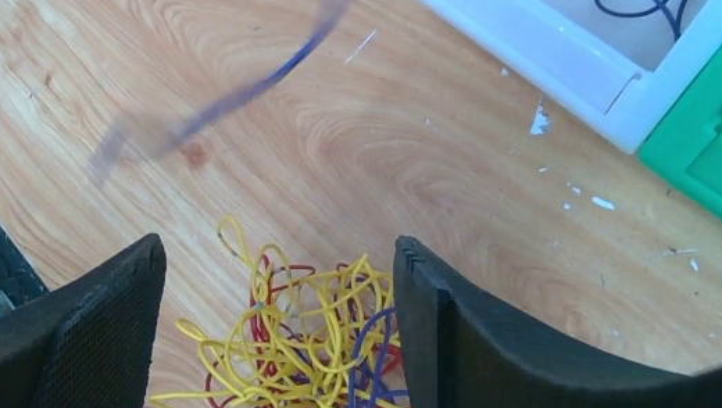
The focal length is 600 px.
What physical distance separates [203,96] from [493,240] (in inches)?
6.78

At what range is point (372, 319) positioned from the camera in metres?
0.26

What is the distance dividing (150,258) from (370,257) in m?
0.15

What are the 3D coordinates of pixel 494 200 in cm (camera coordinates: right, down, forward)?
(5.7, -0.2, 26.2)

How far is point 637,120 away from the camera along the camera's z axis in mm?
212

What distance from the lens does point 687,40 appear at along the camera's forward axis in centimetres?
18.8

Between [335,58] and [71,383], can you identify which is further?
[335,58]

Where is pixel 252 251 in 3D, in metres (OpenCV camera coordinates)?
(-0.054, 0.023, 0.294)

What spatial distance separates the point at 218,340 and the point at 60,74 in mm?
204

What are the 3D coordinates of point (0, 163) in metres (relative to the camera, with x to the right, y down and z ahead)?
(-0.231, -0.026, 0.361)

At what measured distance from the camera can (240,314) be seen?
0.948 feet

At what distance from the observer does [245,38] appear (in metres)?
0.32

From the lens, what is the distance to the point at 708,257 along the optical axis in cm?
23.4

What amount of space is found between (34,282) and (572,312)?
305 mm

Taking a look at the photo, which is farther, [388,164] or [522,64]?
[388,164]

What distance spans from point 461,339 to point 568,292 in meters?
0.17

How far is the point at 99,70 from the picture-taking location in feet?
1.15

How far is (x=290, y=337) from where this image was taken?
0.888ft

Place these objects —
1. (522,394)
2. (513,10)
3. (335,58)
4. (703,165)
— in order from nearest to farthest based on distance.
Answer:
(522,394) → (703,165) → (513,10) → (335,58)

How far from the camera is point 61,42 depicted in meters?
0.36

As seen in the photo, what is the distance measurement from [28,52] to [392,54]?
0.25 meters

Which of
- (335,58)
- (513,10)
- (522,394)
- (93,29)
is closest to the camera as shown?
(522,394)
